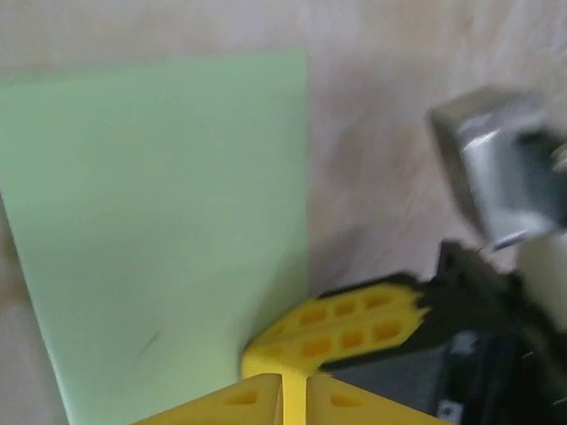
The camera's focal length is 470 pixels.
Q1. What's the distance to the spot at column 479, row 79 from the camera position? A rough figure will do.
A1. 27 cm

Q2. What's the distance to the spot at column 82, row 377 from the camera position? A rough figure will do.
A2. 12 cm

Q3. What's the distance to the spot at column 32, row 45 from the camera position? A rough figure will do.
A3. 9 cm

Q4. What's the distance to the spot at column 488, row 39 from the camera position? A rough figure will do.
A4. 27 cm

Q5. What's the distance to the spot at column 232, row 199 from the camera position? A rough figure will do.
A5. 14 cm

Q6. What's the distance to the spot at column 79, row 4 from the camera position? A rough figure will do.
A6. 10 cm

